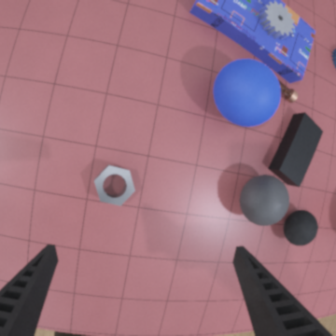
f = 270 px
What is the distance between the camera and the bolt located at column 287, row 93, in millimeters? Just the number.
287
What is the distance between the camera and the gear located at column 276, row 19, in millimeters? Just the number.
246
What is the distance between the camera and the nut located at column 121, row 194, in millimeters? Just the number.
238
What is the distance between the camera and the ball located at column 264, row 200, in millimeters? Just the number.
243
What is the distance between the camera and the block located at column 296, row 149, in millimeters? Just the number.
282
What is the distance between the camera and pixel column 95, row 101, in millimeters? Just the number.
239
